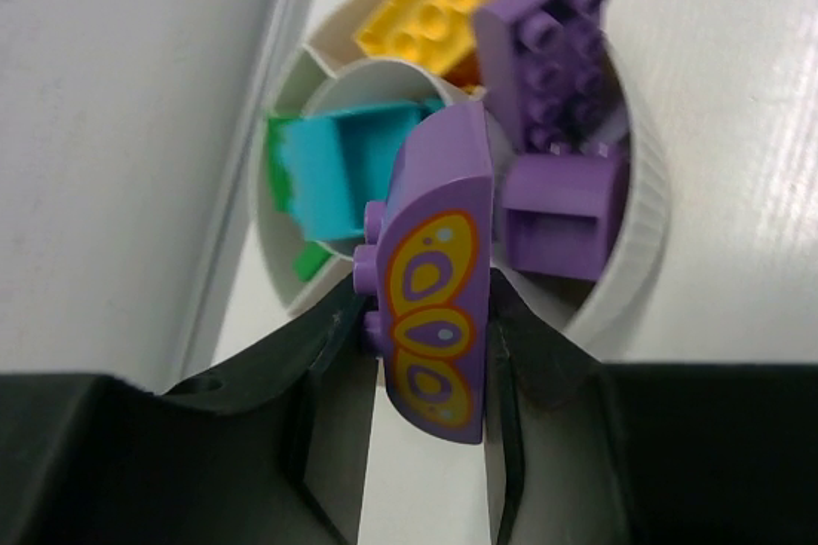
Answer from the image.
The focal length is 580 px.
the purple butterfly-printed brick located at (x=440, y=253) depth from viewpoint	9.5 cm.
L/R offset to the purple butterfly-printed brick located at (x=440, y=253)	Right: 0.4 cm.
